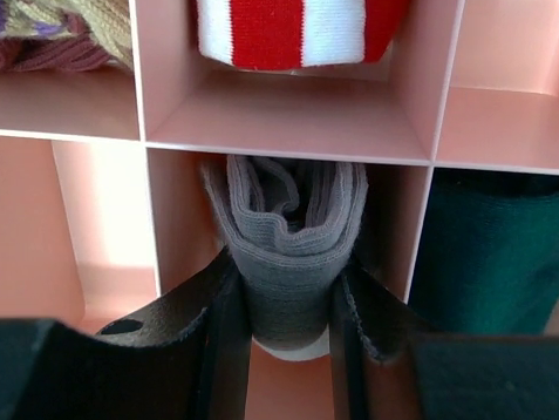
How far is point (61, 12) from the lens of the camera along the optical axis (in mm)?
108

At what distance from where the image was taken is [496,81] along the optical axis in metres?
0.144

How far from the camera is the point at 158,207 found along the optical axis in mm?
109

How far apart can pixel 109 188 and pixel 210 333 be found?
0.118 metres

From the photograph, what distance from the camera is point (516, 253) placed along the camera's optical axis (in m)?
0.113

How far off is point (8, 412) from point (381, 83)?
13.5 cm

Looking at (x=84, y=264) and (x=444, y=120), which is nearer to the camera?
(x=444, y=120)

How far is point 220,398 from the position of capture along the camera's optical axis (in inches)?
3.28

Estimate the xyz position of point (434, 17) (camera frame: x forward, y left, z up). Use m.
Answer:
(0.094, -0.033, 0.041)

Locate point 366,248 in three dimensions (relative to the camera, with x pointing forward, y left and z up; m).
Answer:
(0.139, -0.027, -0.012)

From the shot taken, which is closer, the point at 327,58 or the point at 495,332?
the point at 327,58

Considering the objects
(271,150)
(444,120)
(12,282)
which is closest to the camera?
(271,150)

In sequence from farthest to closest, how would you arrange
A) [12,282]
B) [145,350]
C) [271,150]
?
[12,282] > [271,150] > [145,350]

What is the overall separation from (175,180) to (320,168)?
0.037 metres

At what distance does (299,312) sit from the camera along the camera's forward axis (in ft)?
0.376

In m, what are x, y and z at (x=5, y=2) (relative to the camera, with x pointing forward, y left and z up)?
(0.107, 0.063, 0.048)

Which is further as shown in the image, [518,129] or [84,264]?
[84,264]

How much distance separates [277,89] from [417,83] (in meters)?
0.044

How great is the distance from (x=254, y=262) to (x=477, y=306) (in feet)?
0.210

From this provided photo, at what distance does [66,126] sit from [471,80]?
12.0 centimetres

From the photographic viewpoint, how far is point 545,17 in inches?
5.21

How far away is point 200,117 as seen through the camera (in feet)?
0.363

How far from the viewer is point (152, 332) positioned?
2.84 inches
